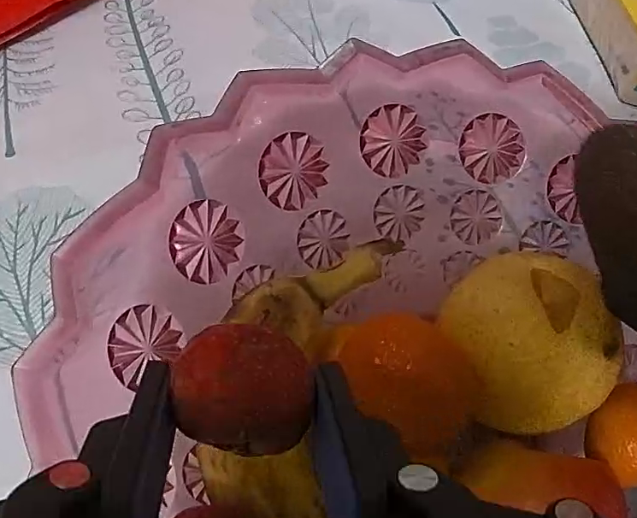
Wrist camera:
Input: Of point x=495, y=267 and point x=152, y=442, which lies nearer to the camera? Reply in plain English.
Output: Closer: point x=152, y=442
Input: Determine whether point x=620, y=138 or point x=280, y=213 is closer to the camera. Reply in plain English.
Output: The nearer one is point x=620, y=138.
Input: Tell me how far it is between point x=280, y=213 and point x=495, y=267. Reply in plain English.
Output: Looks like 0.080 m.
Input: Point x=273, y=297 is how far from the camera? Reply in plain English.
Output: Close to 0.174 m.
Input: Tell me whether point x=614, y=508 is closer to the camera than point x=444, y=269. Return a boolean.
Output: True
